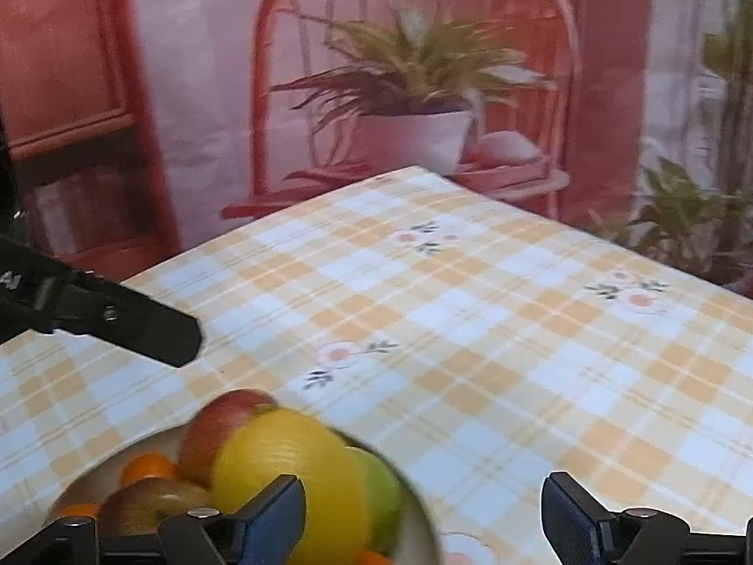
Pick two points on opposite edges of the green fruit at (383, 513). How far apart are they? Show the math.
Physical size ≈ 4.2 cm
Edges: (372, 454), (390, 549)
Apparent size = √((390 - 372)² + (549 - 454)²) = 97 px
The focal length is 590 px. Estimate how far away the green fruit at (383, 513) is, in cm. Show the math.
Depth = focal length · physical size / apparent size = 590 · 4.2 / 97 = 25.5 cm
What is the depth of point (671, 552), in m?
0.08
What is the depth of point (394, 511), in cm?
24.1
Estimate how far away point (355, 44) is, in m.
0.62
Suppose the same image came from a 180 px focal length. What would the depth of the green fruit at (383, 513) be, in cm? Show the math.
Depth = focal length · physical size / apparent size = 180 · 4.2 / 97 = 7.8 cm
